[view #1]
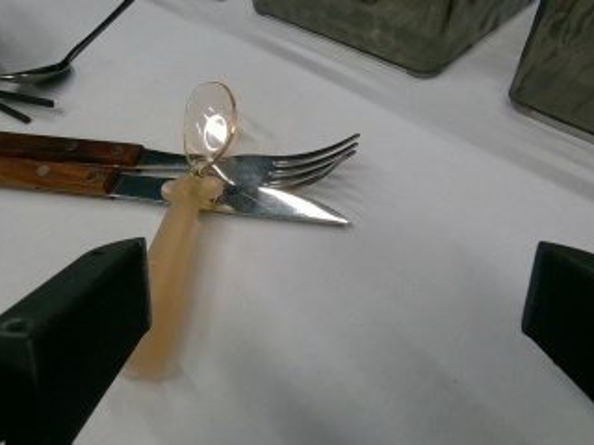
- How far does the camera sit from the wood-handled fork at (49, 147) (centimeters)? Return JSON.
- {"answer_cm": 19.7}
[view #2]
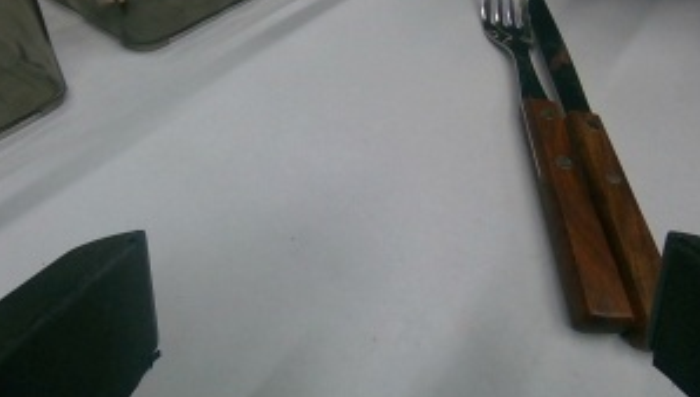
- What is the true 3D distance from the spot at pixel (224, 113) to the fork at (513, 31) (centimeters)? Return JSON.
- {"answer_cm": 14.8}
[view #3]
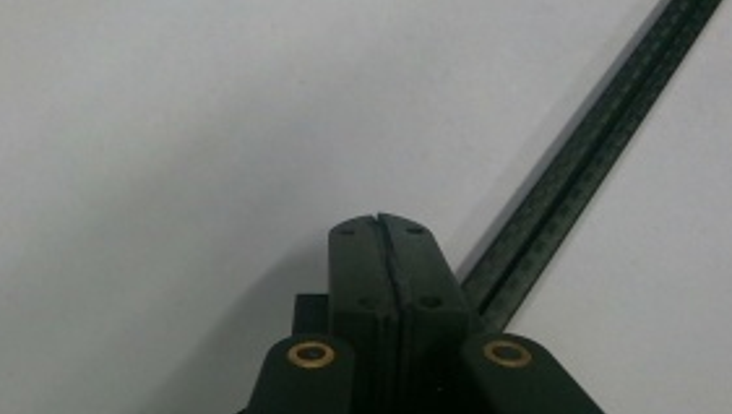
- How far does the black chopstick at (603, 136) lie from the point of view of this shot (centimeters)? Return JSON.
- {"answer_cm": 13.4}
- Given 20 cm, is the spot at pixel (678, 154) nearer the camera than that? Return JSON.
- {"answer": true}
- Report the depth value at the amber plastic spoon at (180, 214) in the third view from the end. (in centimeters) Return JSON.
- {"answer_cm": 15.7}
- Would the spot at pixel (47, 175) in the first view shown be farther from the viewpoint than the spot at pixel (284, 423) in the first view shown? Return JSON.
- {"answer": true}
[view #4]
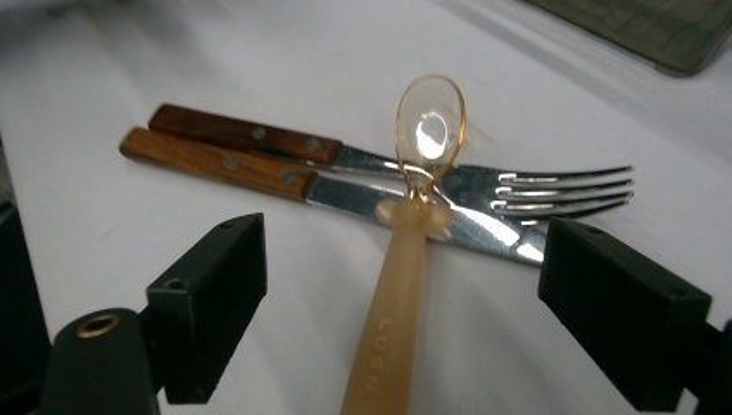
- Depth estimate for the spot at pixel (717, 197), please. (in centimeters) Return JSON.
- {"answer_cm": 13.1}
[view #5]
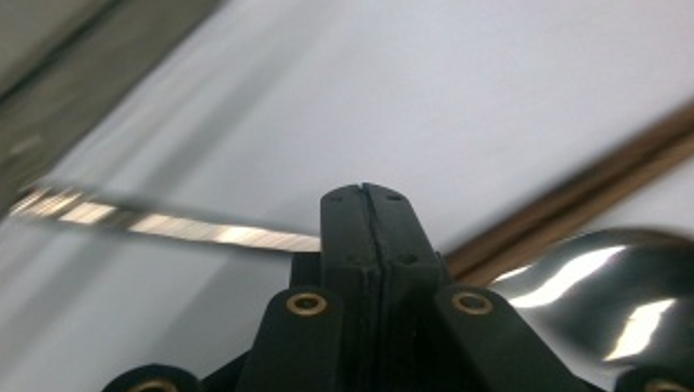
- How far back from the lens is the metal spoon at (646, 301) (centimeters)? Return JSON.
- {"answer_cm": 11.8}
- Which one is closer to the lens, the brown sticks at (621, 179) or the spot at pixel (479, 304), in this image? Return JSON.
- {"answer": "spot at pixel (479, 304)"}
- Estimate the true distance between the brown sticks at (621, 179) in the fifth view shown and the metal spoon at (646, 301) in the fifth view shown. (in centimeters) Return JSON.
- {"answer_cm": 4.1}
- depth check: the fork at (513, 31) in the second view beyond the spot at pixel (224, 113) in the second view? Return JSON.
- {"answer": true}
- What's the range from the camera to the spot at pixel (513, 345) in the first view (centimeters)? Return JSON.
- {"answer_cm": 12.4}
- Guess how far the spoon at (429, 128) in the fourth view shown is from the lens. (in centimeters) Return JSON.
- {"answer_cm": 14.5}
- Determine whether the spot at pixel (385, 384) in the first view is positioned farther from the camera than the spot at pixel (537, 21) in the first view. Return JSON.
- {"answer": false}
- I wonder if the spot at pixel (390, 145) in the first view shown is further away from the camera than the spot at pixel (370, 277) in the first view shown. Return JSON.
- {"answer": true}
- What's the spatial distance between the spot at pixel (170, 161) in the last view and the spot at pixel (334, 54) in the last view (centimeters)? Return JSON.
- {"answer_cm": 6.0}
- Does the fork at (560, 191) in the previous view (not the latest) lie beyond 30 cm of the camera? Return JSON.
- {"answer": false}
